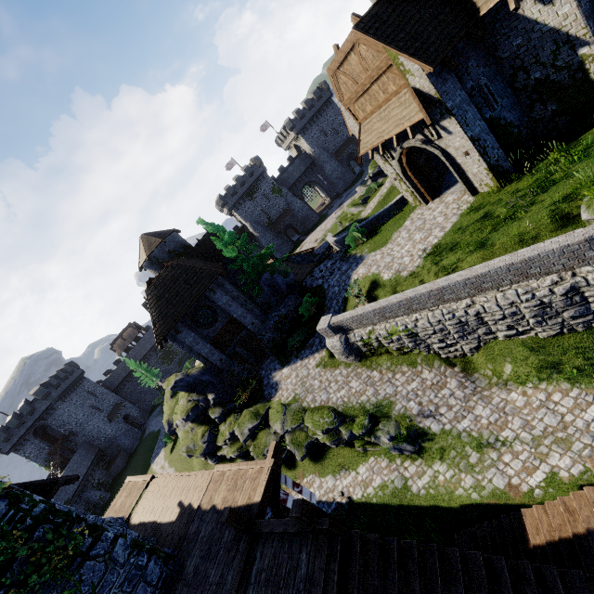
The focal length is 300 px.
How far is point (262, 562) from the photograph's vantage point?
7.62 metres

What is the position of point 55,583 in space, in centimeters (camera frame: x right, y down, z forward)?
(-667, 790, 820)

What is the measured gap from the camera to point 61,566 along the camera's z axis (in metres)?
8.39

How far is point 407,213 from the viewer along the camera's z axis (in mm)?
18984

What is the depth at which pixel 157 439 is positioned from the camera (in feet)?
136

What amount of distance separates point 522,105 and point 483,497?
51.7 ft

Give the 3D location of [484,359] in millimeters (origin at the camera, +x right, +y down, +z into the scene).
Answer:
(8093, 2698, 12789)

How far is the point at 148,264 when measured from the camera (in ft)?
108

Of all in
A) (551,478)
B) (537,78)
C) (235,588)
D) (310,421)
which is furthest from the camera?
(310,421)

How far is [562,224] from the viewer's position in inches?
394

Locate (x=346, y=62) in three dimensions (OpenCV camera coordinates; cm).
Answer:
(229, -1082, 1371)

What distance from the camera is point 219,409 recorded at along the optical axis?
72.7 ft

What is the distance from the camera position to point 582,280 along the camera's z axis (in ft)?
30.9

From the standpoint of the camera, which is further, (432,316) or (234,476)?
(432,316)

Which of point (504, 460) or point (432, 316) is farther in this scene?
point (432, 316)

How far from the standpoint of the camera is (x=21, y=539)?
8102 millimetres

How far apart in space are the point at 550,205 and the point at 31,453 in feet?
219

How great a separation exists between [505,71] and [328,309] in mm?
14750

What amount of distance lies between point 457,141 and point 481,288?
655 centimetres

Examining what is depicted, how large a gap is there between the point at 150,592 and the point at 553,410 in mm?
14592

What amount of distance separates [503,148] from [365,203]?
21.0 m

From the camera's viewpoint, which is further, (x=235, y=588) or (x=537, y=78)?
(x=537, y=78)

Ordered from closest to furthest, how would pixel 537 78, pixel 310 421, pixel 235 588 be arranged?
pixel 235 588
pixel 537 78
pixel 310 421
